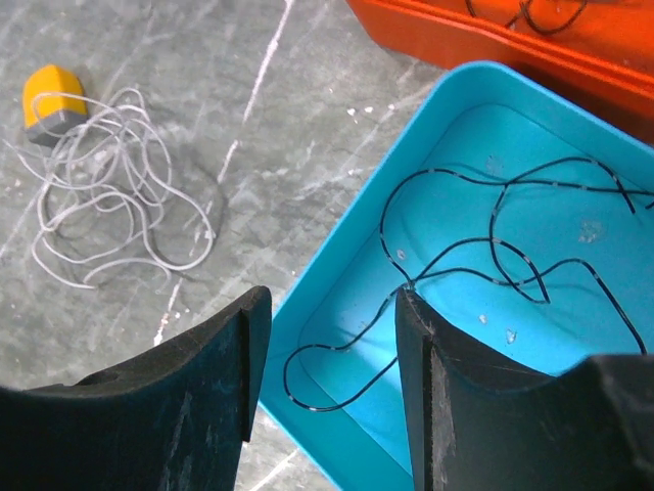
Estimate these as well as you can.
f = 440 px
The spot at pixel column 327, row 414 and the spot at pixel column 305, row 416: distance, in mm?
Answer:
20 mm
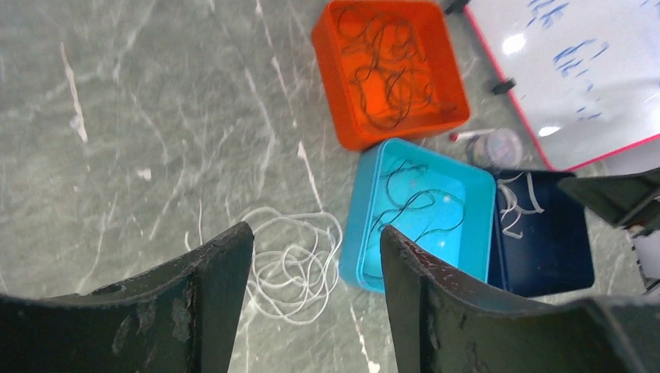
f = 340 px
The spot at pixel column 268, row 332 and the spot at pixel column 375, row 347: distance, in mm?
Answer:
141 mm
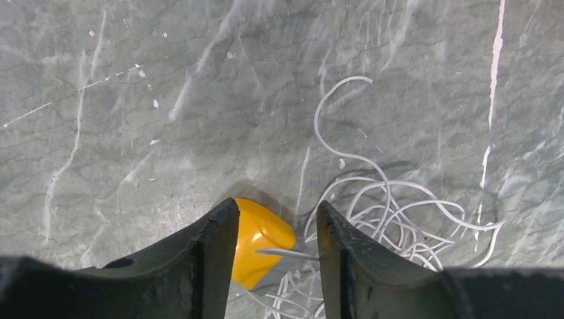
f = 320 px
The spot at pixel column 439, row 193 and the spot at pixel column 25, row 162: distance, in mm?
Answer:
246 mm
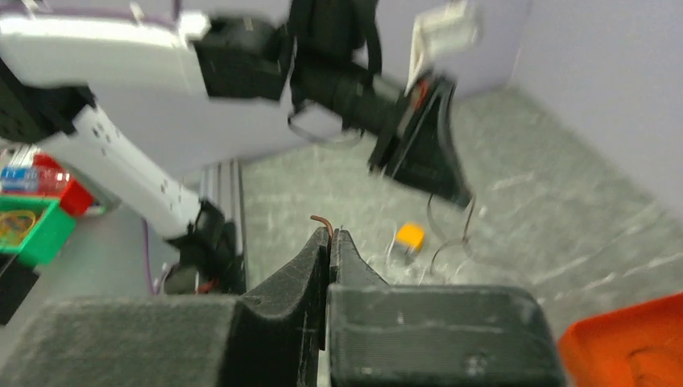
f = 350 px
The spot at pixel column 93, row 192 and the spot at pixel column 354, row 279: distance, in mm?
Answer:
816 mm
